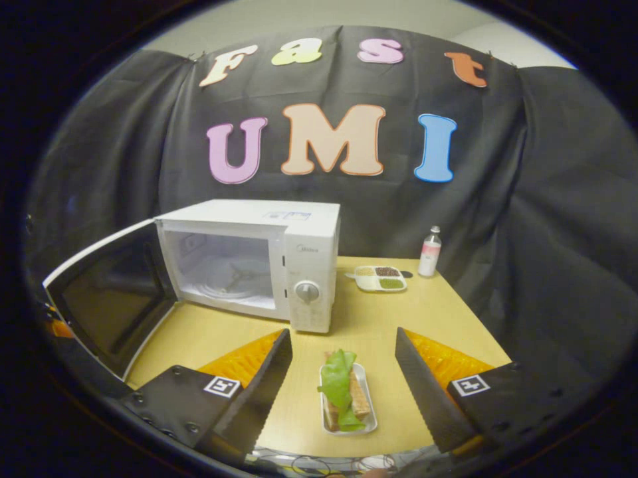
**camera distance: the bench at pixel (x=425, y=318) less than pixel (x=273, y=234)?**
No.

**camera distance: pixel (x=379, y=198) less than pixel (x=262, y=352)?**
No.

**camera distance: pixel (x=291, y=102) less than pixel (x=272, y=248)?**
No.

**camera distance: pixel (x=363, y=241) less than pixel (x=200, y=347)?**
No.

